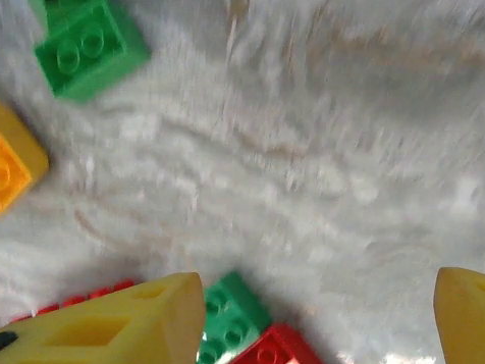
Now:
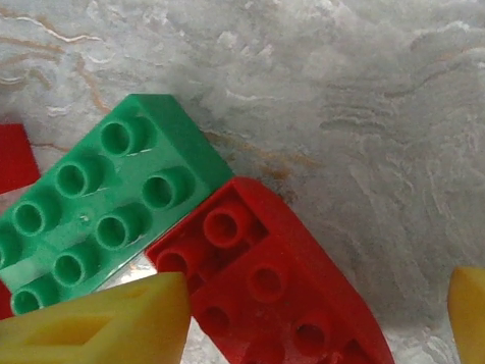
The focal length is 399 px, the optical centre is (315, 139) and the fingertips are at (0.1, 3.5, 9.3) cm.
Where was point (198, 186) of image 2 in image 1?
[251, 328]
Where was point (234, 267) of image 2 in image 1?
out of view
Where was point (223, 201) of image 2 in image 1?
[267, 342]
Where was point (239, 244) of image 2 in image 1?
out of view
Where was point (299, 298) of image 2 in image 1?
out of view
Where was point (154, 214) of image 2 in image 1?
[229, 348]
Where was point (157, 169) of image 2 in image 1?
[230, 321]
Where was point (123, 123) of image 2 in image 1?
[214, 299]
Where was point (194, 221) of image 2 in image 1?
[251, 353]
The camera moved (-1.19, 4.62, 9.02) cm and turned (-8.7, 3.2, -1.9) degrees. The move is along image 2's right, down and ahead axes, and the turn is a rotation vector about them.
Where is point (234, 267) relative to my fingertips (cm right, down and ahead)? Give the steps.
Same point in image 1: out of view, so can't triangulate
Estimated depth ~ 9.2 cm
Right of the camera = (x - centre x) * depth / focal length = (234 - 315) * 9.2 / 399 = -1.9 cm
Down from the camera = (y - centre y) * depth / focal length = (267 - 139) * 9.2 / 399 = 3.0 cm
Offset = (right, down, depth) - fingertips = (-1.9, 3.0, 9.2) - (0.1, 3.5, 9.3) = (-2.0, -0.5, -0.1) cm
Between the fingers? yes
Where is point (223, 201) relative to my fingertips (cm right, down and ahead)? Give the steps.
Same point in image 1: (267, 342)
Lens distortion: small
With the camera's turn undone = (267, 342) rotated by (8.7, -3.2, 1.9) degrees = (242, 270)
Parallax in y = 270 - 201 = 69 px
Pixels from centre = 270 - 139 = 131 px
Depth = (focal length * move down - pixels from centre * move ahead) / parallax = (399 * 4.62 - 131 * 9.02) / 69 = (1843.38 - 1181.62) / 69 = 661.76 / 69 = 9.6 cm
Right of the camera = (x - centre x) * depth / focal length = (223 - 315) * 9.6 / 399 = -2.2 cm
Down from the camera = (y - centre y) * depth / focal length = (201 - 139) * 9.6 / 399 = 1.5 cm
Offset = (right, down, depth) - fingertips = (-2.2, 1.5, 9.6) - (0.1, 3.5, 9.3) = (-2.3, -2.0, 0.3) cm
Between the fingers? maybe
